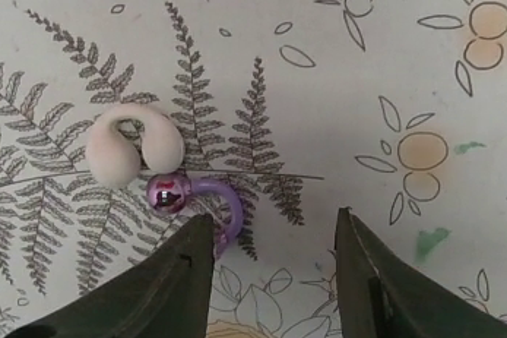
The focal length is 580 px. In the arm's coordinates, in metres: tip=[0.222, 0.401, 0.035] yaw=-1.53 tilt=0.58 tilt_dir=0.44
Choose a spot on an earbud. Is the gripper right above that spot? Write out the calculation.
Earbud: pixel (111, 157)
Where the gripper would land: (290, 202)
Gap right in the picture ≈ -0.047 m
Gap up in the picture ≈ 0.015 m
Picture right, in the arm's axes = (cos(yaw), sin(yaw)) = (cos(-1.53), sin(-1.53)) = (0.041, -0.999)
Picture up, in the arm's axes = (-sin(yaw), cos(yaw)) = (0.999, 0.041)
Move = gap right × picture right + gap up × picture up = -0.047 × (0.041, -0.999) + 0.015 × (0.999, 0.041) = (0.013, 0.048) m
Goal = tip + move = (0.222, 0.401) + (0.013, 0.048) = (0.235, 0.449) m
Length of the move = √(0.013² + 0.048²) = 0.050 m
Lined up (within 0.02 m)? 0.050 ≥ 0.02, so no
